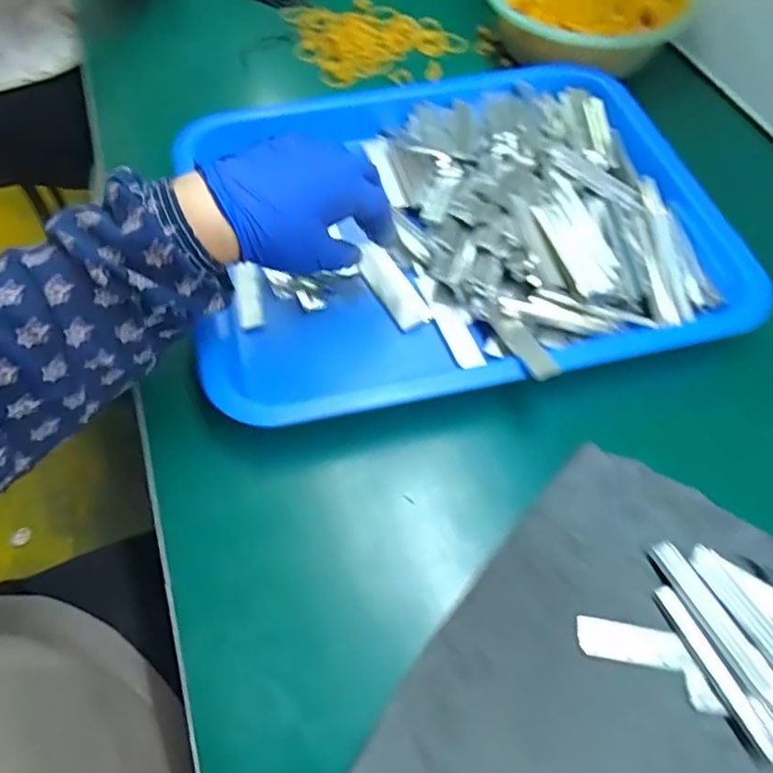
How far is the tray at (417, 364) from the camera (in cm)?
45.8
